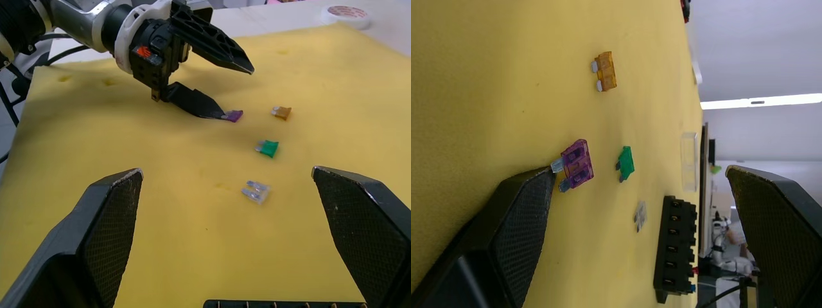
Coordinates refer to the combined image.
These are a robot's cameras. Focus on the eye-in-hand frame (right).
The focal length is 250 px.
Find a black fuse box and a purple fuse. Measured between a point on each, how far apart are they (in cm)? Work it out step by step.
Black fuse box: at (673, 249), depth ≈ 24.0 cm
Purple fuse: at (576, 168), depth ≈ 10.0 cm
Difference across the image ≈ 11.6 cm
Depth difference = 24.0 - 10.0 = 14.0 cm
Total distance = √(difference across the image² + depth difference²) = √(11.6² + 14.0²) = 18.2 cm
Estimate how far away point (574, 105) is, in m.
0.109
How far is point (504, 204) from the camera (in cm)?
6.2
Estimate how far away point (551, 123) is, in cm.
9.5
